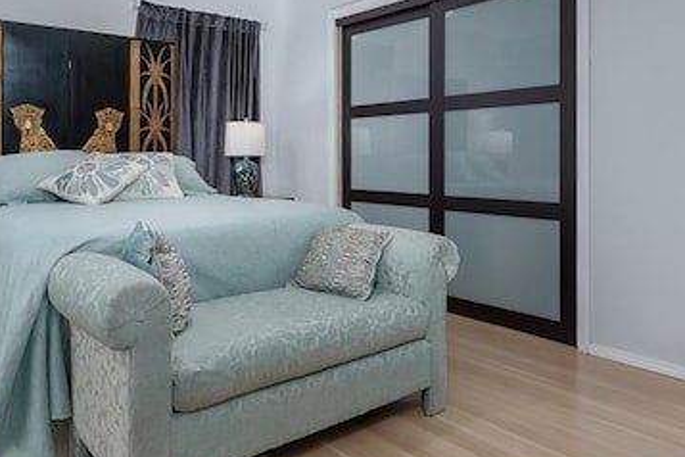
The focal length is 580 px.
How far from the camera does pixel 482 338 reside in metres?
3.37

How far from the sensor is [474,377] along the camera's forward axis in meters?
2.79

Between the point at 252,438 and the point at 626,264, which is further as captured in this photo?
the point at 626,264

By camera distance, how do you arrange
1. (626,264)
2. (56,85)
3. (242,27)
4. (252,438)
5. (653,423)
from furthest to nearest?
(242,27) → (56,85) → (626,264) → (653,423) → (252,438)

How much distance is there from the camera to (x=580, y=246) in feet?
10.3

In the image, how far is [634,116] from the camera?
9.51ft

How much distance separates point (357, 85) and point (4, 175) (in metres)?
2.51

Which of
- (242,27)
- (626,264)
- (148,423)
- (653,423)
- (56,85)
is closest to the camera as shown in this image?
(148,423)

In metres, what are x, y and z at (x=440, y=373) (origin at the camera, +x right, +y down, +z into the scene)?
(0.37, 0.56, 2.37)

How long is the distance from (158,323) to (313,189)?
3259 millimetres

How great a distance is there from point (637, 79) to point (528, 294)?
1288mm

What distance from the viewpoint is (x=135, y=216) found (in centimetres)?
246

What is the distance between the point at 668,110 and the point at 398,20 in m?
1.86

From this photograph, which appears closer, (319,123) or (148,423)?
(148,423)

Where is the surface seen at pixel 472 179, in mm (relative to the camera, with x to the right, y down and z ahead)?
(793, -314, 3663)

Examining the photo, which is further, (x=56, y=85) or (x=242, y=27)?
(x=242, y=27)

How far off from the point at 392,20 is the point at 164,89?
171cm

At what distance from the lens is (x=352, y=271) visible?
2326 millimetres

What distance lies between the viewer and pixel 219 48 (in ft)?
14.5

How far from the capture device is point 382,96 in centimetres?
419

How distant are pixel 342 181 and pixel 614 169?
2.06m

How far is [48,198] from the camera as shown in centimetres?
305

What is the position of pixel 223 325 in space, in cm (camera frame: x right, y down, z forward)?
(-39, 31, 189)
